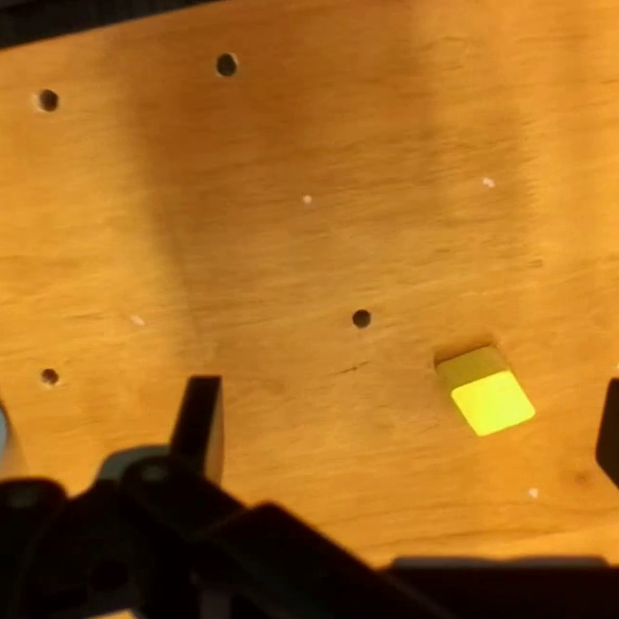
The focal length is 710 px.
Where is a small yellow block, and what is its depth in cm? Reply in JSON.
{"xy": [478, 378], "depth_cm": 33.0}
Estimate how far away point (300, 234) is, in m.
0.33
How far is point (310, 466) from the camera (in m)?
0.37
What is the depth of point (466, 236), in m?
0.33
